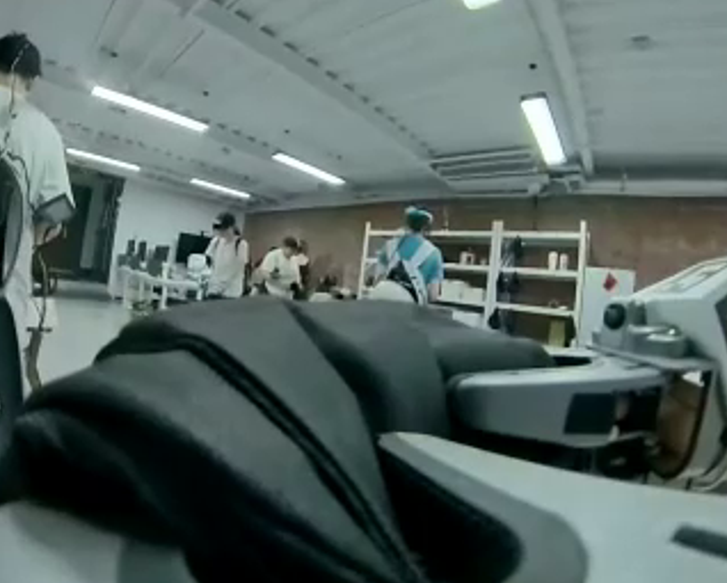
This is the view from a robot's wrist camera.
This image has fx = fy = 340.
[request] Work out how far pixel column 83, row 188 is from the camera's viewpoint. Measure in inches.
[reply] Pixel column 83, row 188 sits about 170 inches away.
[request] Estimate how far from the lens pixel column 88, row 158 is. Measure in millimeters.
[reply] I'd estimate 4028 millimeters.
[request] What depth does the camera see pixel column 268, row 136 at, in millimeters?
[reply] That's 4204 millimeters.
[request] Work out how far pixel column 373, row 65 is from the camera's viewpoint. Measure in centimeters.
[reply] Depth: 255 centimeters.
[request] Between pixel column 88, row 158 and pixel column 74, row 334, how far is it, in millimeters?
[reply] I get 2768 millimeters.
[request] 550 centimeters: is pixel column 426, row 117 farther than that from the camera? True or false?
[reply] false
